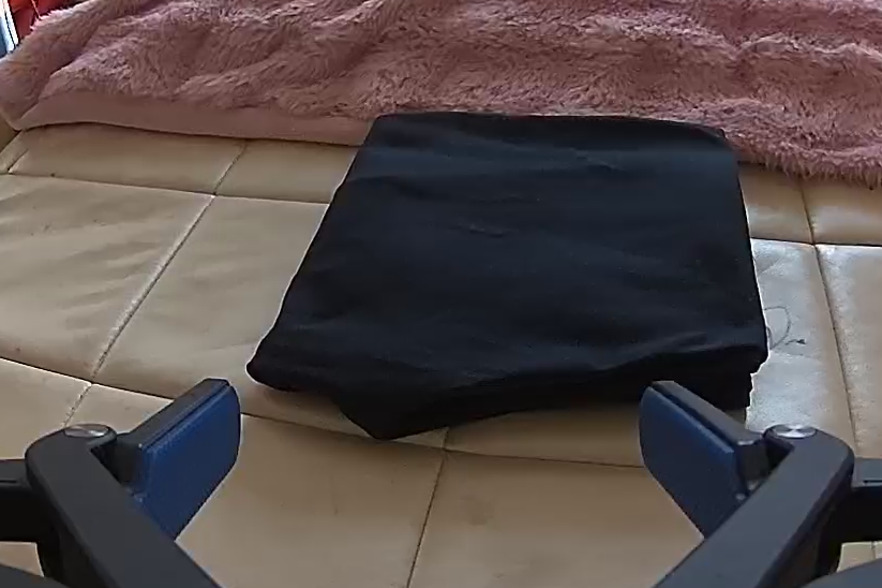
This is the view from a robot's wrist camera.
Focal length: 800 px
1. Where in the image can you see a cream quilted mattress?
(x=60, y=259)
